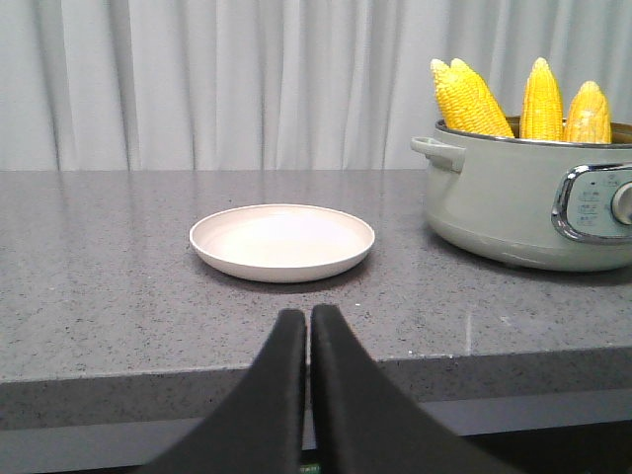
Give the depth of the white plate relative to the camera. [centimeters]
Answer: About 55.4 centimeters
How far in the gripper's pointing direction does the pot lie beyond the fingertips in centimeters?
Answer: About 33.2 centimeters
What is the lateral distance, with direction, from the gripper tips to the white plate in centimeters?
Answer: Left by 3.6 centimeters
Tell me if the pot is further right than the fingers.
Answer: Yep
